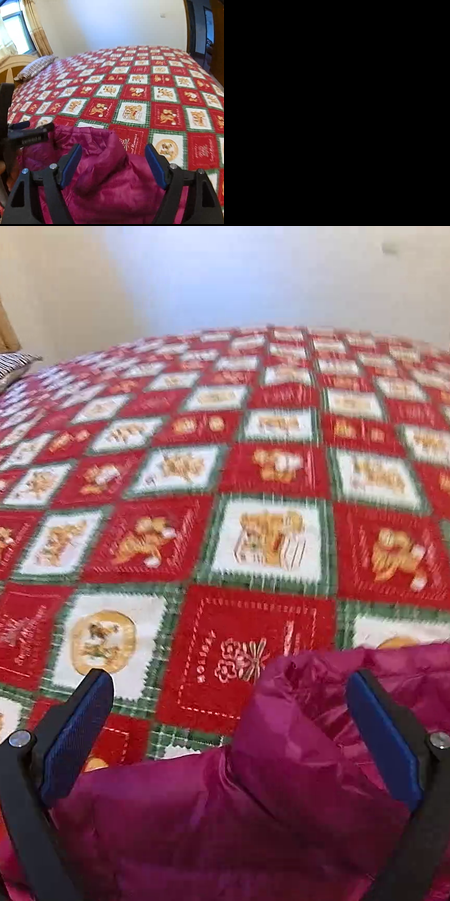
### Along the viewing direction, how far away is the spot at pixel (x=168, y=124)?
23 centimeters

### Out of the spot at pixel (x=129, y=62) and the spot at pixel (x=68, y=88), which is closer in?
the spot at pixel (x=68, y=88)

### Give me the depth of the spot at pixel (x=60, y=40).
159 centimeters

